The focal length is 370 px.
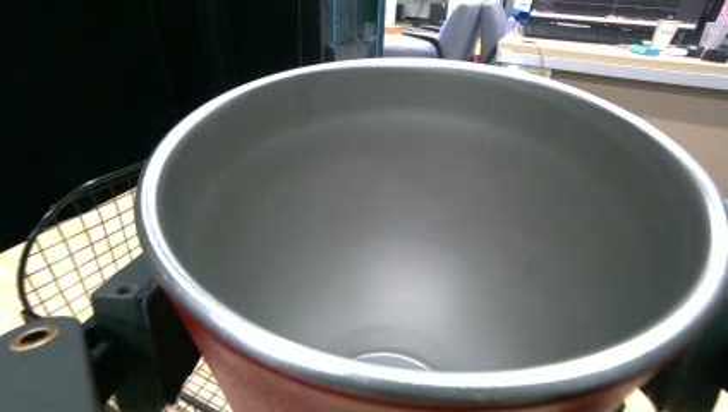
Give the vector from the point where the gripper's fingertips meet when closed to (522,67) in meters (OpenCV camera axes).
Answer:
(0.554, -0.493, 1.199)

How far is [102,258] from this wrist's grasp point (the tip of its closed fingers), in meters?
0.459

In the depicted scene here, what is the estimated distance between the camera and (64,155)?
101.9cm

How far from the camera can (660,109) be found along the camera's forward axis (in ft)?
4.064

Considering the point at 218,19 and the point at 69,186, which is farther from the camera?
the point at 218,19

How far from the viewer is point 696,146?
49.40 inches

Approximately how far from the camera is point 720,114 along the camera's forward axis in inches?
46.72

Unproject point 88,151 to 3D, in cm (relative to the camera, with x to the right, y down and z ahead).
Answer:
(-80.1, -15.7, 108.0)

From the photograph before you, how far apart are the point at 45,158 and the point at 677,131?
75.62 inches

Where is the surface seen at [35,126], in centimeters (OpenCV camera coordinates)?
(-82.9, -20.1, 93.6)

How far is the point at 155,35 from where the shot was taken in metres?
1.220

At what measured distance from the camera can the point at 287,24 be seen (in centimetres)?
126.2

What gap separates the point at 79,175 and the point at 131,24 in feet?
1.593

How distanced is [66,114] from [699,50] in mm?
1964

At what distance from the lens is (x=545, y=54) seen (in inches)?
50.07

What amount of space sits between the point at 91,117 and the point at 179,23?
17.89 inches

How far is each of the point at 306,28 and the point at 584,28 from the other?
1114 mm

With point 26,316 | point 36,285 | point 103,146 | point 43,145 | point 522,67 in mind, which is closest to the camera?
point 26,316

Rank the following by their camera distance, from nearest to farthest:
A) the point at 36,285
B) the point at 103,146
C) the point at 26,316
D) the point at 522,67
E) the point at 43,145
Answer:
the point at 26,316, the point at 36,285, the point at 43,145, the point at 103,146, the point at 522,67

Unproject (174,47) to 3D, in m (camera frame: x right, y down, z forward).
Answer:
(-0.657, -0.552, 1.290)

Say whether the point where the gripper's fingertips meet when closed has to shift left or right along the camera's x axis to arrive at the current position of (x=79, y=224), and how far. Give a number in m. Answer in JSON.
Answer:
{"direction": "left", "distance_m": 0.391}

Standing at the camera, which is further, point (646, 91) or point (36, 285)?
point (646, 91)

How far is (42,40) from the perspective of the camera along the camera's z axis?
91.5 cm

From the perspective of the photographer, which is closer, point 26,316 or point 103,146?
point 26,316

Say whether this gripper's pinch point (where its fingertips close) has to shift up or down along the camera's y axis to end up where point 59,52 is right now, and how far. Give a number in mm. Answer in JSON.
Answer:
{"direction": "up", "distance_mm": 402}

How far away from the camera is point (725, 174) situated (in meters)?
1.261

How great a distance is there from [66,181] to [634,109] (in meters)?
1.795
